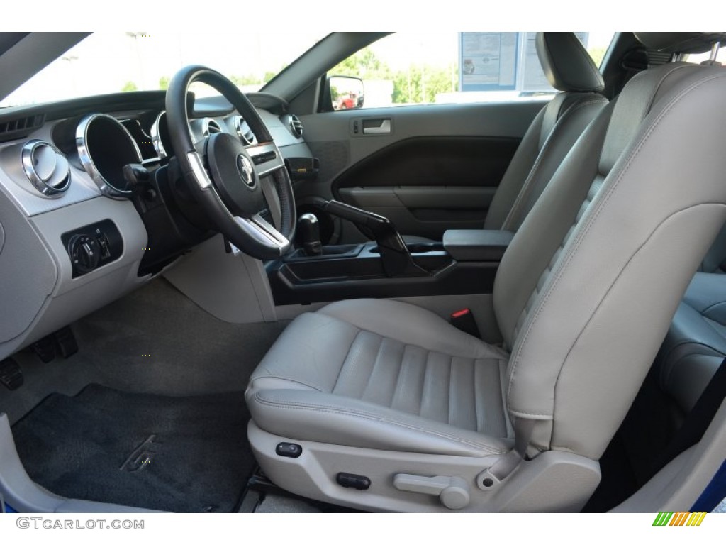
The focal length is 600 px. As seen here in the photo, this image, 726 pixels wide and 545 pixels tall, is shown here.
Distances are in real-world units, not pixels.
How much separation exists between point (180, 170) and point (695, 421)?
3.75ft

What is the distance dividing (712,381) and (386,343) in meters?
0.75

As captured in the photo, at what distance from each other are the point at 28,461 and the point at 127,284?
0.57m

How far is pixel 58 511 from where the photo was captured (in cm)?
125

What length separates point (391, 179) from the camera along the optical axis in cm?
284

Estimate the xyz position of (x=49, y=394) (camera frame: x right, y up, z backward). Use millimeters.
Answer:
(-948, -367, -1809)

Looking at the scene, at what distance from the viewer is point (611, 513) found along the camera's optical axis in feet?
3.44

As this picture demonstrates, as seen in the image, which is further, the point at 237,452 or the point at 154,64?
the point at 154,64

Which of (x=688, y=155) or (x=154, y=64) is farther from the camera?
(x=154, y=64)

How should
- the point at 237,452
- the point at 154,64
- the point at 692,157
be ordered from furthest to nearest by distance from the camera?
1. the point at 154,64
2. the point at 237,452
3. the point at 692,157

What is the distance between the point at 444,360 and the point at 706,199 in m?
0.78

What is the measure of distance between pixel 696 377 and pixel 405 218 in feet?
5.68

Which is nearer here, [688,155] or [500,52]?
[688,155]

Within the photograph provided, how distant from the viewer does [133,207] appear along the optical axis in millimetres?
1442

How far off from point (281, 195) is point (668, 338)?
1051 millimetres

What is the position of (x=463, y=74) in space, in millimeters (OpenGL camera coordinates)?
(462, 910, -2758)

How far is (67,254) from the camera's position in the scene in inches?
48.8

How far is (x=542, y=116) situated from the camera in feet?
7.57

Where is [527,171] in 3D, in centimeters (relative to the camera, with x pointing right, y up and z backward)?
(62, 38, -227)

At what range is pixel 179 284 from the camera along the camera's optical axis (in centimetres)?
198

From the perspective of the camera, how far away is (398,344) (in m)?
1.55

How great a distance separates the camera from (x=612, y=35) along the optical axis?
2.36m

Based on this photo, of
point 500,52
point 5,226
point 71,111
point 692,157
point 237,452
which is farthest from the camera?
point 500,52
